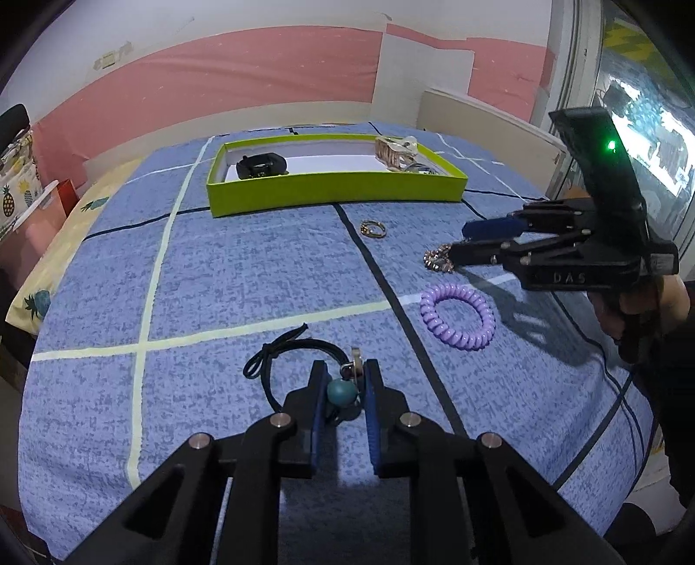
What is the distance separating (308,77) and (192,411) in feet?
4.93

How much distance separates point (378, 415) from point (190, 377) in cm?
10.2

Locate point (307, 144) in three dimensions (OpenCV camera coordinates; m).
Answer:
(-0.050, -0.213, 0.324)

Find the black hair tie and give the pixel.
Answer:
[308,343]

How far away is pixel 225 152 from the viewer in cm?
29.2

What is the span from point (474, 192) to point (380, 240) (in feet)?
0.70

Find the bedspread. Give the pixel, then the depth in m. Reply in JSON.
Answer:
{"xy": [217, 270], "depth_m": 0.174}

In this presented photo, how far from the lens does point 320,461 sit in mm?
102

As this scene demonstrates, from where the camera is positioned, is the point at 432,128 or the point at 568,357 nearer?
the point at 568,357

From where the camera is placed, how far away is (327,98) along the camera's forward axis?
3.719 ft

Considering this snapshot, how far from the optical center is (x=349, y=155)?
1.136 feet

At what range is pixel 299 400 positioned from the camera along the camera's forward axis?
0.285ft

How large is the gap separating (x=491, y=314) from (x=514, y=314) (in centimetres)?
3.0

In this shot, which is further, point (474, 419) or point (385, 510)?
point (474, 419)

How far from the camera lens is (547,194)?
0.70 m

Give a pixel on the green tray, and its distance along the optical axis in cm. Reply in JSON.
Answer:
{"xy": [335, 196], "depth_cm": 23.9}

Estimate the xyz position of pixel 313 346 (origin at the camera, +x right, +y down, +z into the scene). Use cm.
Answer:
(-1.6, 2.5, 14.1)

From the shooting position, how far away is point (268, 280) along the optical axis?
0.562 ft

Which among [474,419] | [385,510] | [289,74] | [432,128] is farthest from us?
[432,128]

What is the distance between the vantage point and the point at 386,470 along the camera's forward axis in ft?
0.20
